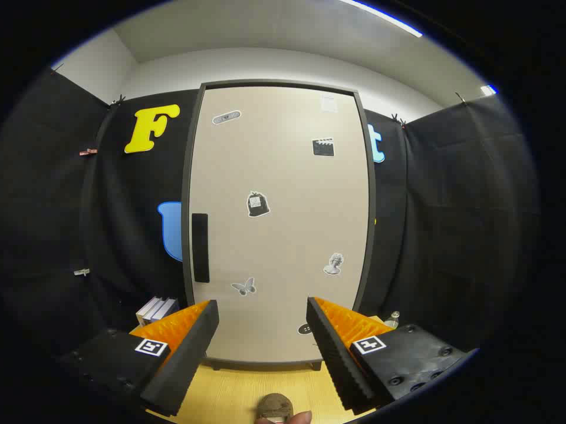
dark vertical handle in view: Y
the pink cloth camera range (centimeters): not visible
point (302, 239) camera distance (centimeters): 37.0
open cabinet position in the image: not in view
